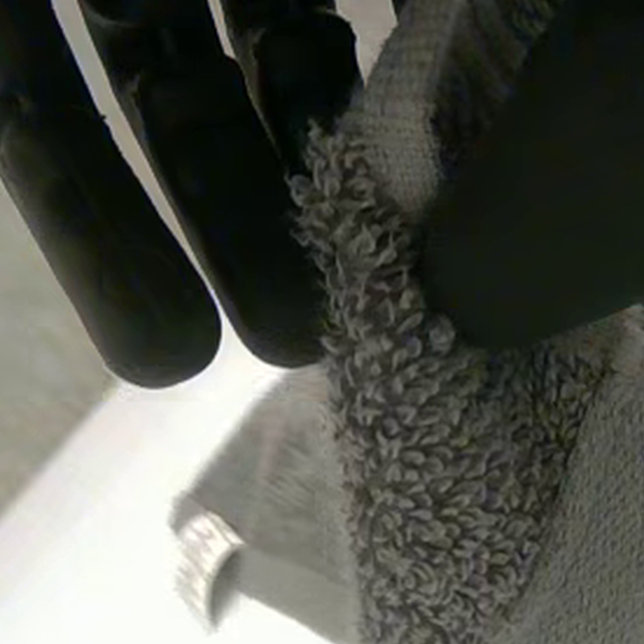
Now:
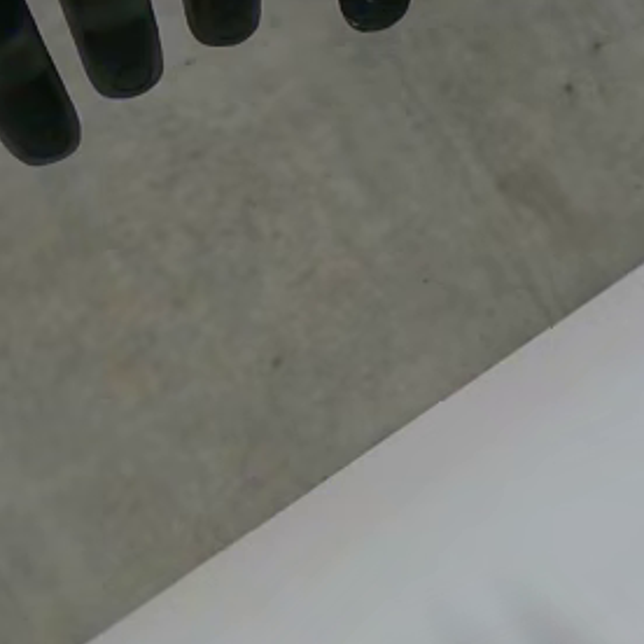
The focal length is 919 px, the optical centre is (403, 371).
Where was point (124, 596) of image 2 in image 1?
[5, 482]
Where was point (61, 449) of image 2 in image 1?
out of view
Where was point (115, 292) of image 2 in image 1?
out of view
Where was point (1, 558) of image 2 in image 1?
out of view
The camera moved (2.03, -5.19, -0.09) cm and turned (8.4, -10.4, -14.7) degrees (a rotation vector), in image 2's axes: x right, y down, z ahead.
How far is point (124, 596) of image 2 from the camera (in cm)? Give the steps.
Same point in image 1: (5, 482)
Lens distortion: small
Corrected for the turn = (5, 482) rotated by (-8.4, 10.4, 14.7) degrees = (152, 529)
Disparity in y = 529 - 596 = -67 px
Pixels from centre = 529 - 371 = 158 px
Depth = (focal length × move down - pixels from centre × move ahead) / disparity = (919 × (-5.19) - 158 × (-0.09)) / (-67) = (-4769.61 - (-14.22)) / (-67) = -4755.39 / (-67) = 71.0 cm
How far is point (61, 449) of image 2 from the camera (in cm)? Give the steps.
Same point in image 1: out of view, so can't triangulate
Depth ≈ 68.2 cm
